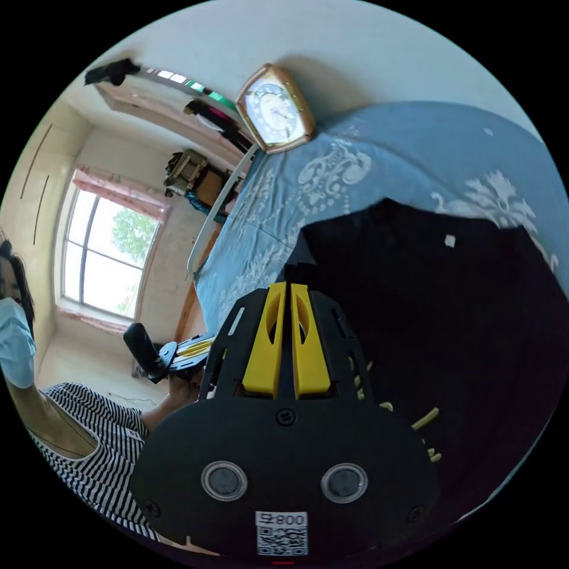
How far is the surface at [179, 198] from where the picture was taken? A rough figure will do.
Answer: ~2.55 m
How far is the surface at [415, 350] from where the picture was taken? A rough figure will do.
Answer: ~0.18 m
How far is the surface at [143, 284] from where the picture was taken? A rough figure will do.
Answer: ~2.91 m
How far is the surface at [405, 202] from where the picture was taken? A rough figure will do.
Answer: ~0.24 m
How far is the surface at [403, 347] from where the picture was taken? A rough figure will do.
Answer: ~0.20 m
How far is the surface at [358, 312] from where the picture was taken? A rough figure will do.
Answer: ~0.27 m
